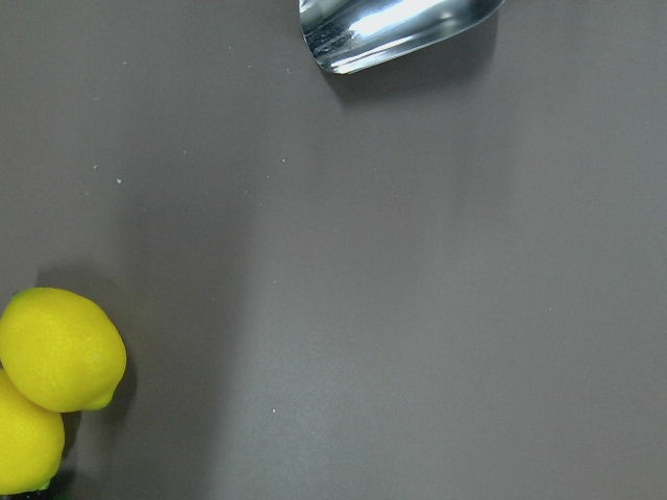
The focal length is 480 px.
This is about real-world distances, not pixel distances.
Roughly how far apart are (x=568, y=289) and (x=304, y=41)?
0.257m

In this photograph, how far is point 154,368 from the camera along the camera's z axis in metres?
0.349

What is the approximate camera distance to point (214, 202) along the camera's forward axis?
1.127 feet

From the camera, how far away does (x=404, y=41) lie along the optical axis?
0.313m

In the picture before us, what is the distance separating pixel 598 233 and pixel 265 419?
0.899ft

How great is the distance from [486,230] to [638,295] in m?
0.120

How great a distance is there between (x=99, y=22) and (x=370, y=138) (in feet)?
0.681

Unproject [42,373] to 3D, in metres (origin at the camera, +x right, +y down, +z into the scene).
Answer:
(-0.177, 0.076, 0.291)

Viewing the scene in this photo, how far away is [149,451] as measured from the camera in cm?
35.2

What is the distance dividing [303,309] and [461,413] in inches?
5.38

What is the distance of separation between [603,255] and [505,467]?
6.65 inches

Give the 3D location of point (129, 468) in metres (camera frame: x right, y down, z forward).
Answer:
(-0.150, 0.161, 0.352)

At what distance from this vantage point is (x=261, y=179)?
0.342m

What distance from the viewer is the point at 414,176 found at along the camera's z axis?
1.120ft

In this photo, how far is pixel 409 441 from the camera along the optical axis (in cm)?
35.1

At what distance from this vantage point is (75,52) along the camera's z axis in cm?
34.0

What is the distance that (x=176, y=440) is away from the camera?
13.84 inches

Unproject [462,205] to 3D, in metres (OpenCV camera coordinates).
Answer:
(0.090, -0.030, 0.342)
